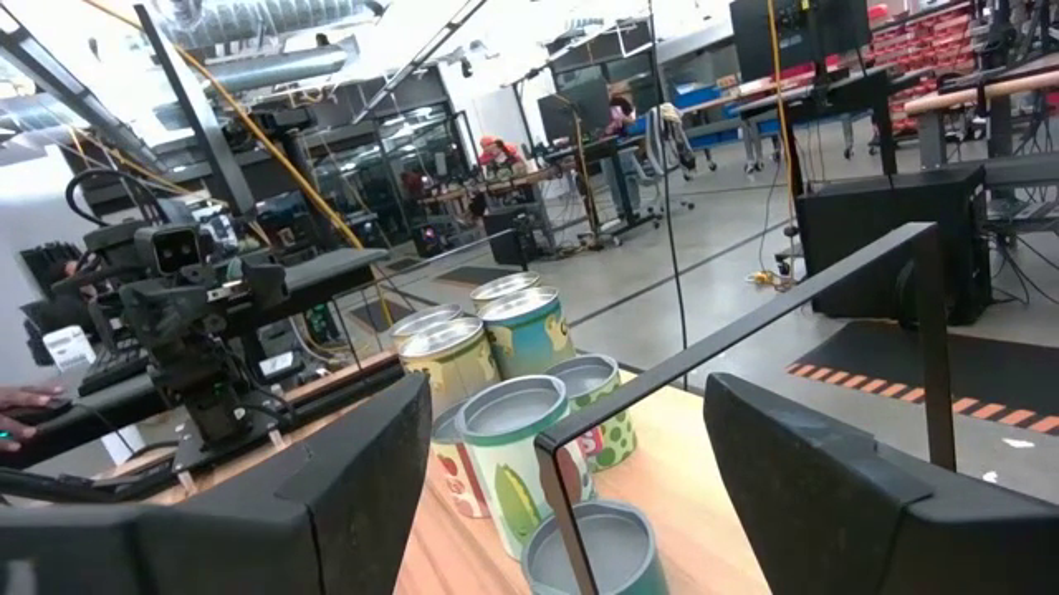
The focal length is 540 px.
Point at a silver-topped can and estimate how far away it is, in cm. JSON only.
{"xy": [409, 324], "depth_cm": 47.0}
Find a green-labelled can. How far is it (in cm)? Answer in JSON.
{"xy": [586, 372], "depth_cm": 37.4}
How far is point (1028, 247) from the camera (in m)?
2.172
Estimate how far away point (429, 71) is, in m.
4.991
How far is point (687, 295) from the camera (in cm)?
310.7
